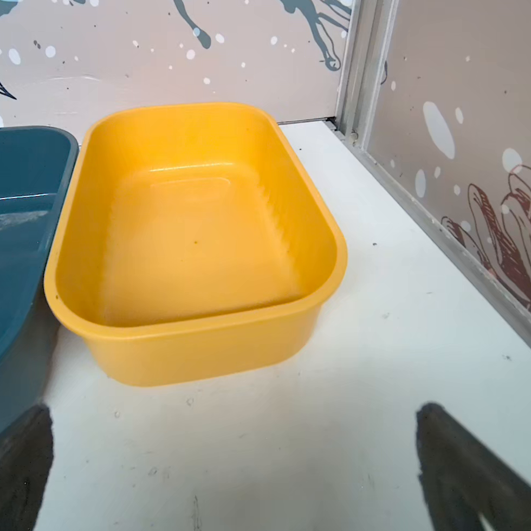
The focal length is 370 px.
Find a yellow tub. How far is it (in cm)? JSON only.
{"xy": [199, 255], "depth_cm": 29.1}
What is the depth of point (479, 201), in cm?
33.7
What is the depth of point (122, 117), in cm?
33.6
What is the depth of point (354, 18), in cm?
45.3
